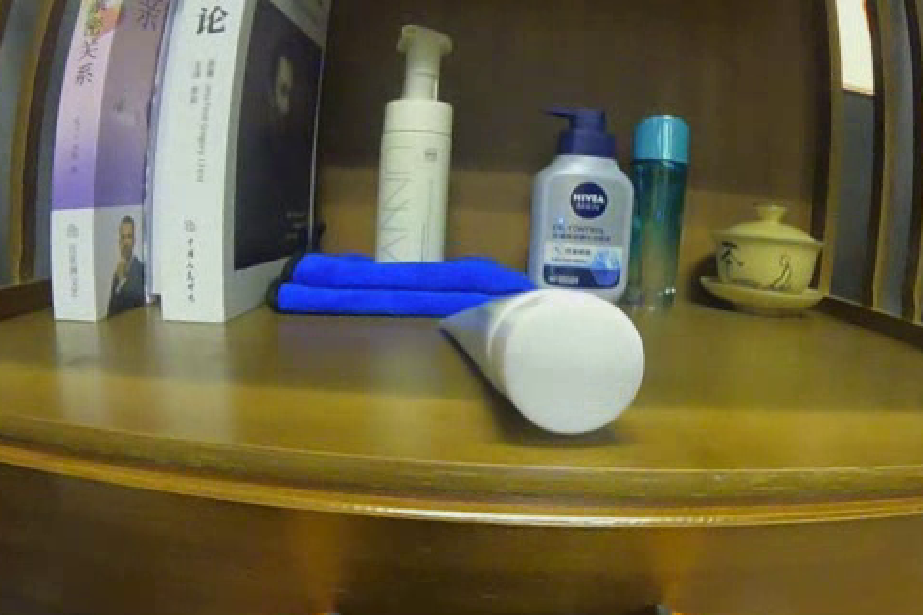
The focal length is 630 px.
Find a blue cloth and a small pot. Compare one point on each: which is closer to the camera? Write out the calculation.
Blue cloth: at (343, 282), depth: about 30.9 cm
Small pot: at (768, 250), depth: about 37.7 cm
Comparison: 30.9 < 37.7
Closer: blue cloth
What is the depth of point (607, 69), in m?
0.428
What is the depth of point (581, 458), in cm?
14.8
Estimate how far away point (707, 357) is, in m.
0.263
